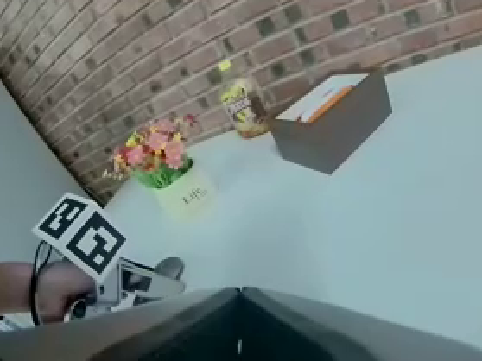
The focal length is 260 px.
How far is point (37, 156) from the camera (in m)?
0.88
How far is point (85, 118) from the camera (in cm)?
88.6
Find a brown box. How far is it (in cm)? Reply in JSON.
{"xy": [320, 144], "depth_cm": 38.5}
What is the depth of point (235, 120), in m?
0.65
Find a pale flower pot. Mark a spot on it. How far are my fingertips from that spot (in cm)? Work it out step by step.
Where the fingertips would meet: pixel (232, 285), depth ≈ 10.7 cm
Pale flower pot: pixel (189, 196), depth ≈ 49.3 cm
Forward = object depth - fingertip depth = 49.3 - 10.7 = 38.6 cm
Right of the fingertips ≈ -10.6 cm
Down from the fingertips ≈ 1.1 cm
Total distance = sqrt(forward^2 + right^2 + down^2) = sqrt(38.6^2 + (-10.6)^2 + 1.1^2) = 40.0 cm
